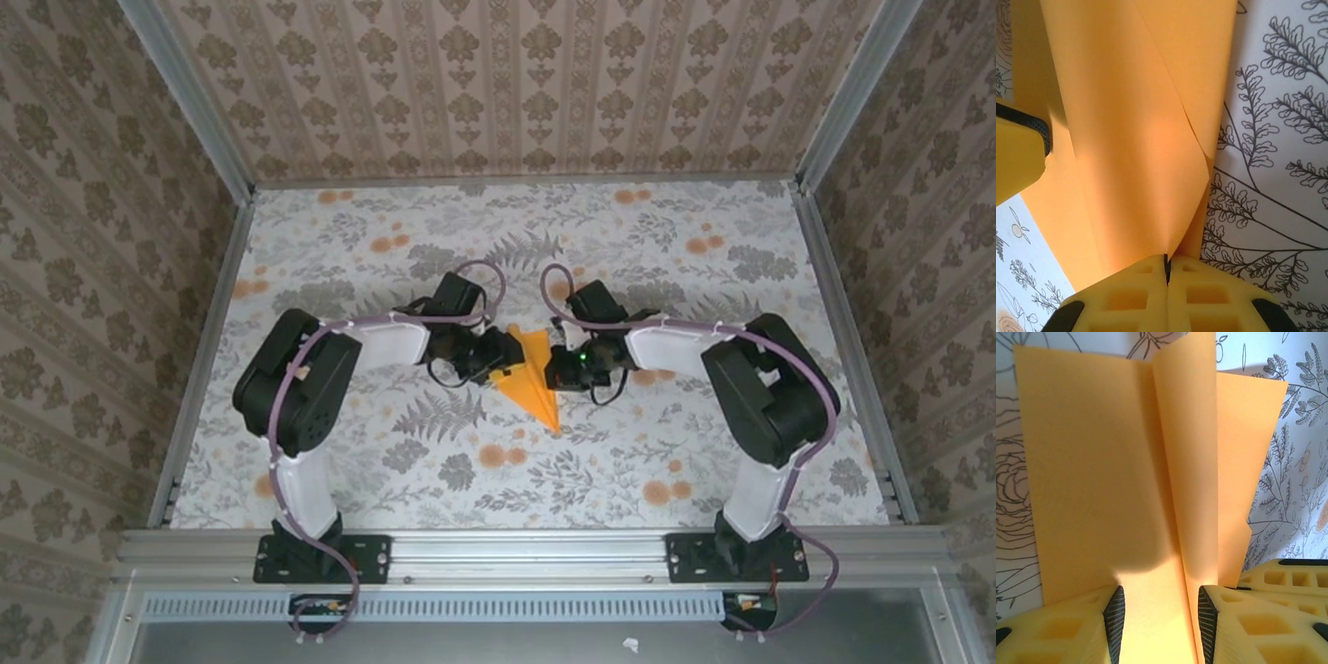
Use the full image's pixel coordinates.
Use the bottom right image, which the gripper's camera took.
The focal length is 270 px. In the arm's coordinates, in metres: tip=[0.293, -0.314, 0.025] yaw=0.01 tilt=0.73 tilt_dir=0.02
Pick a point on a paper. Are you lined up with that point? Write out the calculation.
Paper: pixel (1098, 470)
Where the gripper would land if lowered straight down: (1146, 584)
Gap right in the image ~ -0.014 m
Gap up in the image ~ 0.047 m
Image right, in the arm's axes = (cos(yaw), sin(yaw)) = (cos(0.01), sin(0.01)) = (1.000, 0.010)
Image up, in the arm's axes = (-sin(yaw), cos(yaw)) = (-0.010, 1.000)
Move = gap right * image right + gap up * image up = -0.014 * (1.000, 0.010) + 0.047 * (-0.010, 1.000) = (-0.014, 0.047) m
Target = tip + move = (0.293, -0.314) + (-0.014, 0.047) = (0.279, -0.267) m
Length of the move = sqrt((-0.014)**2 + 0.047**2) = 0.049 m
Lined up (within 0.02 m)? 0.049 >= 0.02, so no
